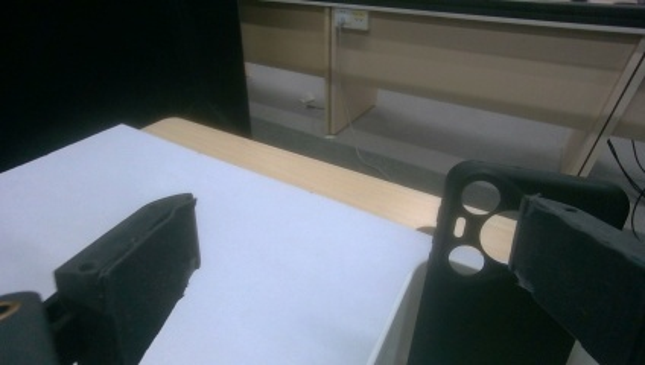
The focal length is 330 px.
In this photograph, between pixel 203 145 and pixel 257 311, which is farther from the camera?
pixel 203 145

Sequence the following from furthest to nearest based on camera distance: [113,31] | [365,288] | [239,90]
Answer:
[239,90] > [113,31] > [365,288]

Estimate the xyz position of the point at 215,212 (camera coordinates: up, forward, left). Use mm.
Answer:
(-34, 383, 124)

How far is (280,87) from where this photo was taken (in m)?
2.515

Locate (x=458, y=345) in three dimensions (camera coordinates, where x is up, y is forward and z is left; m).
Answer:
(-0.096, 0.194, -0.080)

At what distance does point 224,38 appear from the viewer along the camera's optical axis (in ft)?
4.451

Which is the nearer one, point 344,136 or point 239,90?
point 239,90

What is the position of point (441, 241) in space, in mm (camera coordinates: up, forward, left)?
(-31, 175, -63)

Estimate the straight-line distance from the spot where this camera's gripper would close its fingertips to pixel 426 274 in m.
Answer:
0.103

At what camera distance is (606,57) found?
113.8 centimetres

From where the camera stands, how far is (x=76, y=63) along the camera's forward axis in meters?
1.117

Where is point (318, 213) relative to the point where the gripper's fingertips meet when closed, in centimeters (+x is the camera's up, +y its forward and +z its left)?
(-2.8, 26.7, 1.3)

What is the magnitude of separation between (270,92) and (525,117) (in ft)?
5.548

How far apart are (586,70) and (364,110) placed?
3.692ft

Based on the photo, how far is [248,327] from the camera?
0.265 metres

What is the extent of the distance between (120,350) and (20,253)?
1.266 feet

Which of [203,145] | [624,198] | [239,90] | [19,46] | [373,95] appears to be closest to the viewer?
[624,198]

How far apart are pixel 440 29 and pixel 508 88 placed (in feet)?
1.228

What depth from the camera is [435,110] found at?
85.73 inches

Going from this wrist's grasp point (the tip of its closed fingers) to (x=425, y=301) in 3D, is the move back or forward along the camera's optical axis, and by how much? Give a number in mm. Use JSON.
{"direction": "forward", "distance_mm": 81}

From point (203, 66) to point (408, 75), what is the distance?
3.053ft

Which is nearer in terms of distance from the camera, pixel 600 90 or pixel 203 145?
pixel 203 145

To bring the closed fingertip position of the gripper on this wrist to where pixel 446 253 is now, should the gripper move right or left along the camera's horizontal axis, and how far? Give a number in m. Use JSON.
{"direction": "right", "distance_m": 0.058}

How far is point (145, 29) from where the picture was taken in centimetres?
129.9

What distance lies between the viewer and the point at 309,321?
269 mm

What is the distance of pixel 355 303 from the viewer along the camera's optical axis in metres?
0.282

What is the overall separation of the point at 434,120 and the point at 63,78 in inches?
72.02
